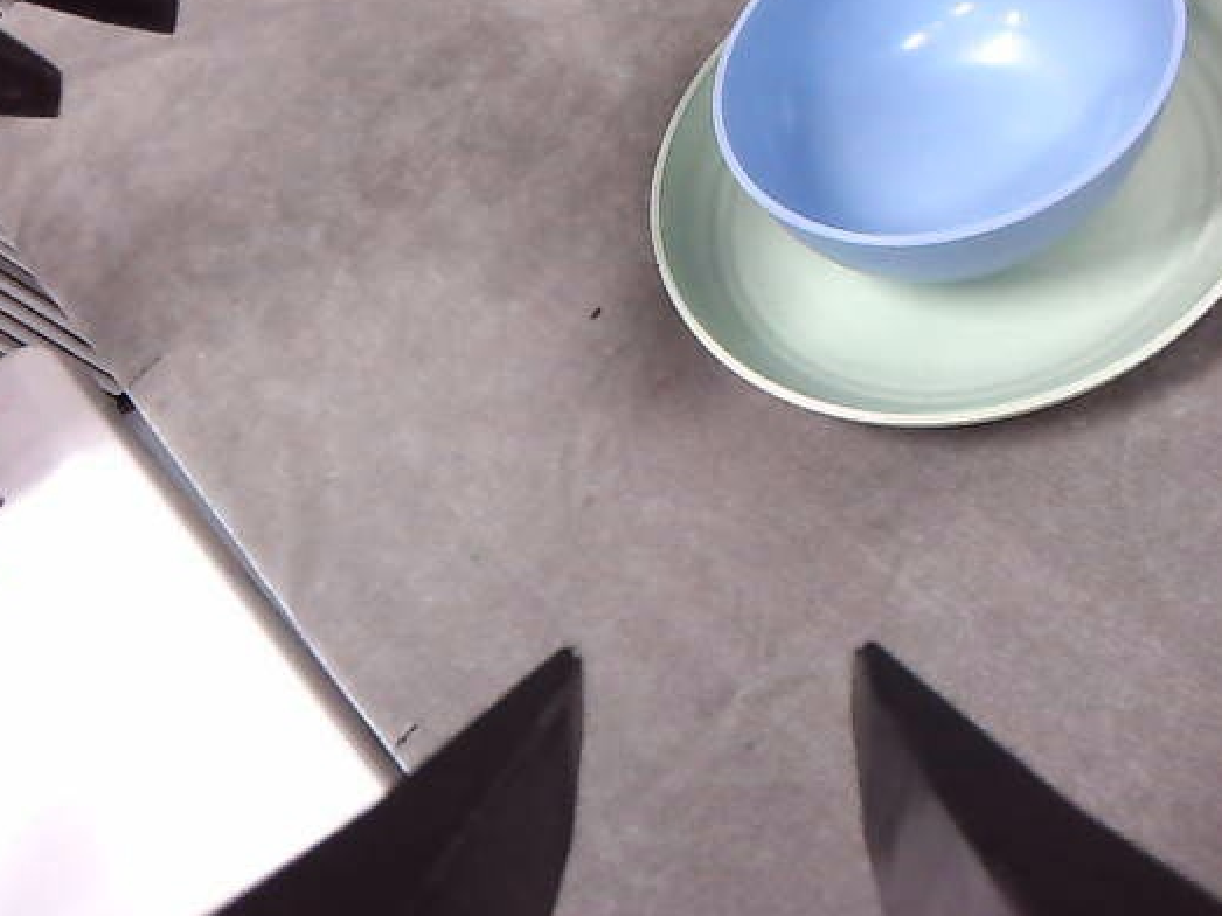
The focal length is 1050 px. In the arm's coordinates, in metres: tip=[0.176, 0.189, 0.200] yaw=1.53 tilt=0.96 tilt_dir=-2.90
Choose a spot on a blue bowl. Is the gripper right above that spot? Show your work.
Blue bowl: at (952, 71)
Where the gripper would land: (968, 883)
Error right in the picture ~ 0.029 m
Error up in the picture ~ 0.250 m
Picture right, in the arm's axes = (cos(yaw), sin(yaw)) = (cos(1.53), sin(1.53)) = (0.041, 0.999)
Picture up, in the arm's axes = (-sin(yaw), cos(yaw)) = (-0.999, 0.041)
Move = error right * picture right + error up * picture up = 0.029 * (0.041, 0.999) + 0.250 * (-0.999, 0.041) = (-0.249, 0.039) m
New position = tip + move = (0.176, 0.189) + (-0.249, 0.039) = (-0.073, 0.228) m
Distance to move = sqrt((-0.249)**2 + 0.039**2) = 0.252 m
Lined up (within 0.02 m)? 0.252 >= 0.02, so no
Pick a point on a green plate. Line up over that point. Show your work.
Green plate: at (882, 351)
Where the gripper would land: (968, 883)
Error right in the picture ~ -0.006 m
Error up in the picture ~ 0.155 m
Picture right, in the arm's axes = (cos(yaw), sin(yaw)) = (cos(1.53), sin(1.53)) = (0.041, 0.999)
Picture up, in the arm's axes = (-sin(yaw), cos(yaw)) = (-0.999, 0.041)
Move = error right * picture right + error up * picture up = -0.006 * (0.041, 0.999) + 0.155 * (-0.999, 0.041) = (-0.155, 0.000) m
New position = tip + move = (0.176, 0.189) + (-0.155, 0.000) = (0.021, 0.189) m
Distance to move = sqrt((-0.155)**2 + 0.000**2) = 0.155 m
Lined up to begin with (within 0.02 m)? 0.155 >= 0.02, so no
